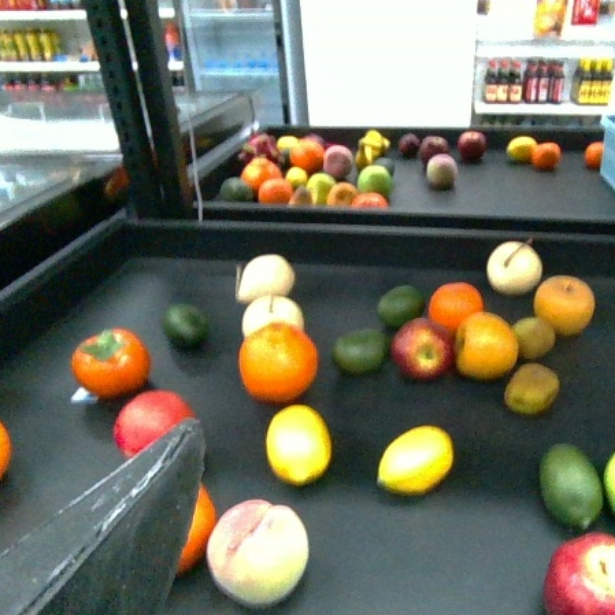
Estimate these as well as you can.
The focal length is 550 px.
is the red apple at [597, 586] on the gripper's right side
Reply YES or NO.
YES
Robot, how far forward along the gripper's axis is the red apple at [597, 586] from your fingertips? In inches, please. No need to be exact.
7
